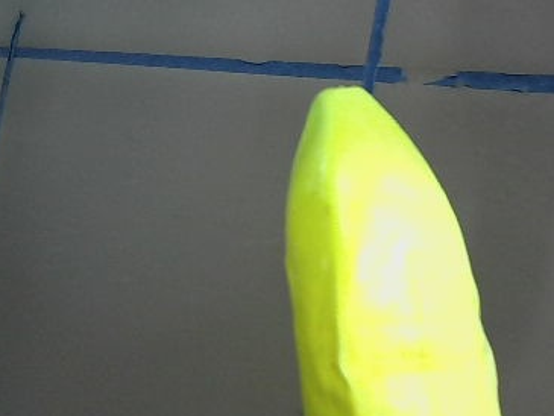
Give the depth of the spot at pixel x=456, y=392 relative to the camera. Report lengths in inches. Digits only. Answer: 4.7
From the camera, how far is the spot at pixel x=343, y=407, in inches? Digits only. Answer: 4.6
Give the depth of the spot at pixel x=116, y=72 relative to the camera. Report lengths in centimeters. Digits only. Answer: 59.0
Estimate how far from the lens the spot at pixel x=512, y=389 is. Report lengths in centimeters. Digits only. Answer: 36.7
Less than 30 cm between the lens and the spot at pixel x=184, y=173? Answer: no
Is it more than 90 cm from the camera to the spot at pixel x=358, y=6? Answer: no
